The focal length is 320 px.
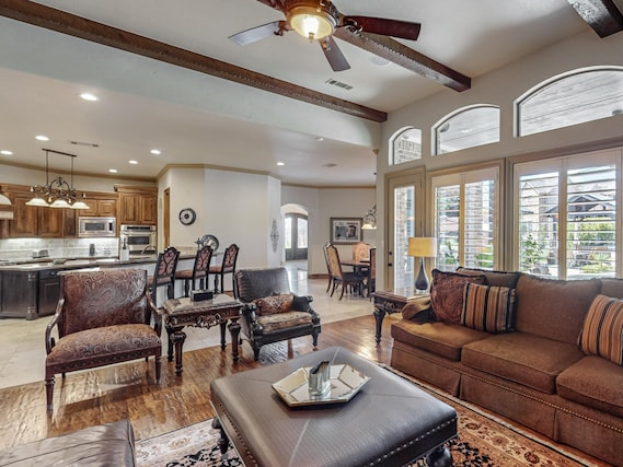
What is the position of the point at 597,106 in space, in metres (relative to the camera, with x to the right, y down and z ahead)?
(2.93, -1.31, 3.47)

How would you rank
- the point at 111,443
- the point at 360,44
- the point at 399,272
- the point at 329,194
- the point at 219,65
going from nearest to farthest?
the point at 111,443, the point at 360,44, the point at 219,65, the point at 399,272, the point at 329,194

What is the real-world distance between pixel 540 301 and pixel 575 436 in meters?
1.05

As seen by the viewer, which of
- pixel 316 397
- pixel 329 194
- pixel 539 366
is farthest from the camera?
pixel 329 194

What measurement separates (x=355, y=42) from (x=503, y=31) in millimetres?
1546

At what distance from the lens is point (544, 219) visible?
12.2 ft

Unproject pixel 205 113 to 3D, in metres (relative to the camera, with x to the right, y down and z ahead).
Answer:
(-1.31, -1.48, 3.92)

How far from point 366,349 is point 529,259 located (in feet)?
7.09

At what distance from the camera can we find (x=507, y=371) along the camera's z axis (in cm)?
241

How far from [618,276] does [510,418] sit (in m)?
1.89

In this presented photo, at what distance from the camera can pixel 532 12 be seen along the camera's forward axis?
3098mm

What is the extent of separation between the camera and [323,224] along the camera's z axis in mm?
10534

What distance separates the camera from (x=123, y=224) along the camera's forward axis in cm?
797

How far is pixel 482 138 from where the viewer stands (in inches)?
177

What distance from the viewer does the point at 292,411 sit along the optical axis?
5.52 feet

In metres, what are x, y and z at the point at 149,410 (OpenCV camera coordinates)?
(-1.27, 1.39, 2.49)

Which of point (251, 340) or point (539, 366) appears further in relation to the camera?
point (251, 340)

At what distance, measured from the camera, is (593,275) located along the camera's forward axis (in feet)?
11.0

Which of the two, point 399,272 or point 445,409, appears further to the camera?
point 399,272

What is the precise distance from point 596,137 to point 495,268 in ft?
5.55

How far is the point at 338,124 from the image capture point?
5156mm

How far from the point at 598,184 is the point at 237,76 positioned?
160 inches

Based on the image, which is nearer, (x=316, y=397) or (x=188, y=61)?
(x=316, y=397)
